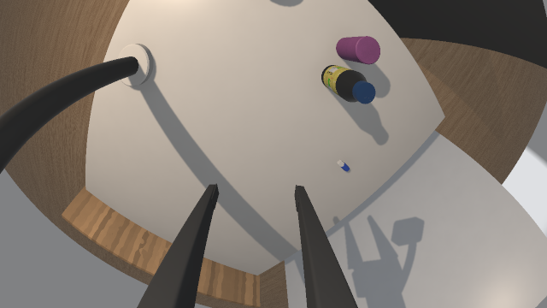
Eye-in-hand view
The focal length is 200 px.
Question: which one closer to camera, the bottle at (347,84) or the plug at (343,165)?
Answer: The bottle.

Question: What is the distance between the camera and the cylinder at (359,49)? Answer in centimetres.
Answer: 24.4 centimeters.

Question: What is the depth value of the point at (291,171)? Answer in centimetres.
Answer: 45.8 centimeters.

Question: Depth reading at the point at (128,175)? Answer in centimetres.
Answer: 44.7 centimeters.

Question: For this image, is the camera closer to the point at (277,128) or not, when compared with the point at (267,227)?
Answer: Yes.

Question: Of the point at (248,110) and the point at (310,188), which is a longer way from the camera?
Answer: The point at (310,188).

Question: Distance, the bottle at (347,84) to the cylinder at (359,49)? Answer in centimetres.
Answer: 6.2 centimeters.

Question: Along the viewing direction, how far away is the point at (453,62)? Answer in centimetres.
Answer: 99.9 centimeters.

